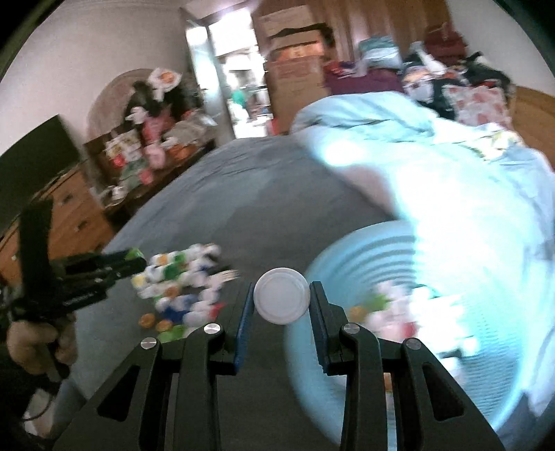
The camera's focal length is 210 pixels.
Suppose the picture is rotated 270 degrees counterclockwise. Is the blue basket near column 378, row 252 then in the bottom or top half? Answer: bottom
If the right half of the photo were blacked out, could you still see the part of the blue basket near column 378, row 252? Answer: no
